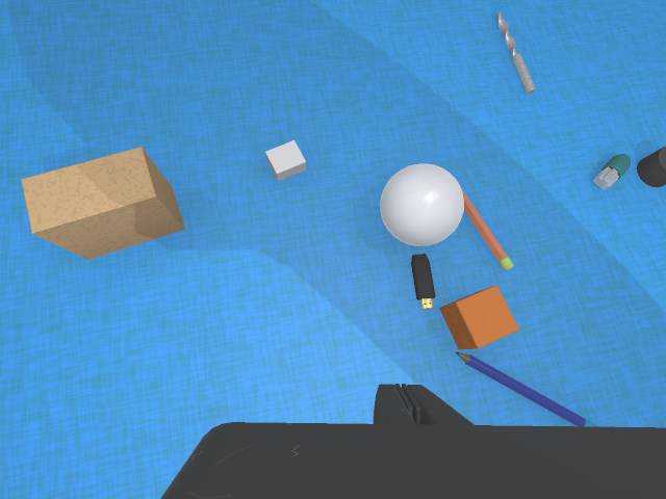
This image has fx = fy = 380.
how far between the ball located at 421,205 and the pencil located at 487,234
~80mm

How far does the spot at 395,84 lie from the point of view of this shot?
~324mm

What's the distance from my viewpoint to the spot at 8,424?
~231mm

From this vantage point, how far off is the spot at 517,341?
~273mm

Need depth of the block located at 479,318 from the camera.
~243mm

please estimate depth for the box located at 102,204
~212mm

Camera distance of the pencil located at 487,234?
~285mm

